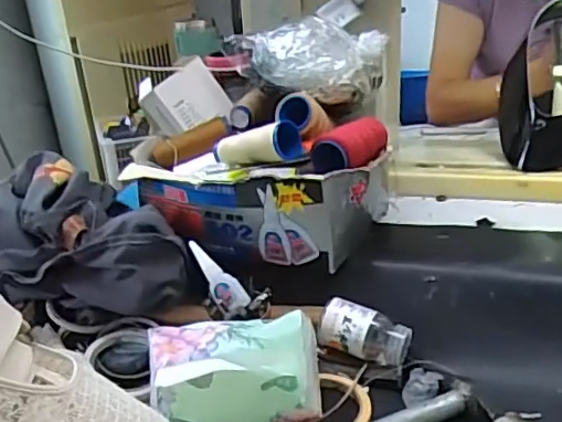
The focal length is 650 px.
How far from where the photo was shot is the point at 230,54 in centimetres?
82.0

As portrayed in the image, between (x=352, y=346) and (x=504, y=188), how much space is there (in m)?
0.32

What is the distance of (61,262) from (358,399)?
0.34 m

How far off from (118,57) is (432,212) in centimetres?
149.9

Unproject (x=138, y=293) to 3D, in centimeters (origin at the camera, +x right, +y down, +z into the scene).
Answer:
(-14.8, 8.5, 66.3)

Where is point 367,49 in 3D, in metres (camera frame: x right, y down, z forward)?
(0.104, -0.195, 0.784)

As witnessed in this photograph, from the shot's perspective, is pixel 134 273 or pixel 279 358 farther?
pixel 134 273

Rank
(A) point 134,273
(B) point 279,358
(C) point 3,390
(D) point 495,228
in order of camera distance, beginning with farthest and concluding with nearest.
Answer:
(D) point 495,228 → (A) point 134,273 → (B) point 279,358 → (C) point 3,390

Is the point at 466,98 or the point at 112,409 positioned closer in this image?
the point at 112,409

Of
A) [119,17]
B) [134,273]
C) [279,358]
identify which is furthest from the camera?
[119,17]

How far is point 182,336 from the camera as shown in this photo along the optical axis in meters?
0.57

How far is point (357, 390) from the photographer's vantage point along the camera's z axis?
61.8cm

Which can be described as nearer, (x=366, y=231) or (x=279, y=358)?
(x=279, y=358)

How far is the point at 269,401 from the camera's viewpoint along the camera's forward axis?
550mm

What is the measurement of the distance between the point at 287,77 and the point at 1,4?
170.3 centimetres

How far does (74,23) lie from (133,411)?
173.7 centimetres

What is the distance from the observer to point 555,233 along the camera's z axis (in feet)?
2.46

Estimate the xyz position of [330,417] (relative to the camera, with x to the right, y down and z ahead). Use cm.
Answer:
(4.5, 18.8, 59.2)

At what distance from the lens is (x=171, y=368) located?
1.799 ft

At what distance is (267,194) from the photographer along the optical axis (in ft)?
2.18

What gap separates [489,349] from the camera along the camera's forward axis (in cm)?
63.4

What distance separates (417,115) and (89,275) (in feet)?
2.62

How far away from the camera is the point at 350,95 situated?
31.59 inches
